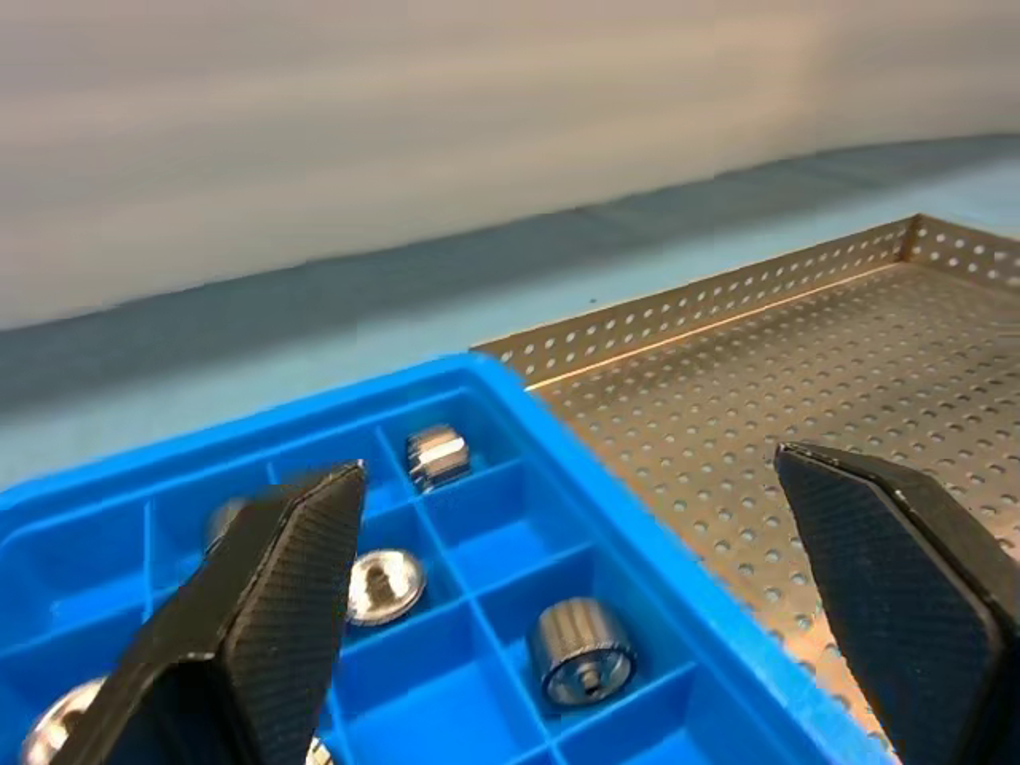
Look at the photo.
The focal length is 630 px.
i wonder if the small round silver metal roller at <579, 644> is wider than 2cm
yes
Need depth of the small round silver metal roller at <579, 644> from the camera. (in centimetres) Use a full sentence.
The distance between the lens and the small round silver metal roller at <579, 644> is 20.6cm.
